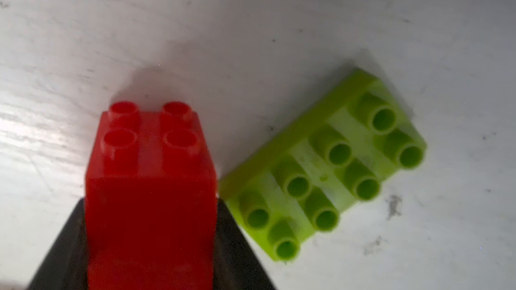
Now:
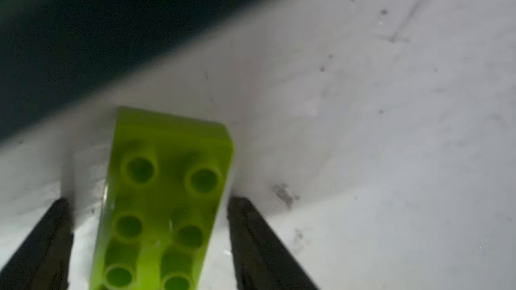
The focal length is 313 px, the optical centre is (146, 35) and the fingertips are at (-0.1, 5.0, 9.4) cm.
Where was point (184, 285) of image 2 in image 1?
[328, 221]
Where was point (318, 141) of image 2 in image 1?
[442, 184]
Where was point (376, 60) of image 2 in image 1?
[512, 154]
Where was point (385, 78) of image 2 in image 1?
[508, 170]
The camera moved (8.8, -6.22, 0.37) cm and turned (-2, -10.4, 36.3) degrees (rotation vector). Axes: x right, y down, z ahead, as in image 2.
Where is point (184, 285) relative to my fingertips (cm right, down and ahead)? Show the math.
Match in image 1: (328, 221)
Lens distortion: small
Without the rotation = (328, 221) rotated by (2, 10.4, -36.3) degrees = (496, 53)
Shift in x = 496 - 184 = 312 px
Pixels from centre = 496 - 146 = 350 px
Depth = (focal length * move right - pixels from centre * move ahead) / shift = (313 * 8.8 - 350 * 0.37) / 312 = (2754.4 - 129.5) / 312 = 2624.9 / 312 = 8.4 cm
Right of the camera ~ 1.0 cm
Down from the camera ~ 6.3 cm
Offset = (right, down, depth) - fingertips = (1.0, 6.3, 8.4) - (-0.1, 5.0, 9.4) = (1.1, 1.3, -1.0) cm
If I closed now, would that point be between the fingertips? yes
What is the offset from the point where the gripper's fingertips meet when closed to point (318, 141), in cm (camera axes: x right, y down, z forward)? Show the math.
Match in image 1: (442, 184)
Lens distortion: small
Without the rotation = (442, 184) rotated by (2, 10.4, -36.3) degrees = (609, -66)
Shift in x = 609 - 318 = 291 px
Pixels from centre = 609 - 146 = 463 px
Depth = (focal length * move right - pixels from centre * move ahead) / shift = (313 * 8.8 - 463 * 0.37) / 291 = (2754.4 - 171.31) / 291 = 2583.09 / 291 = 8.9 cm
Right of the camera ~ 4.9 cm
Down from the camera ~ 2.8 cm
Offset = (right, down, depth) - fingertips = (4.9, 2.8, 8.9) - (-0.1, 5.0, 9.4) = (5.0, -2.2, -0.5) cm
If I closed now, would that point be between the fingertips? no
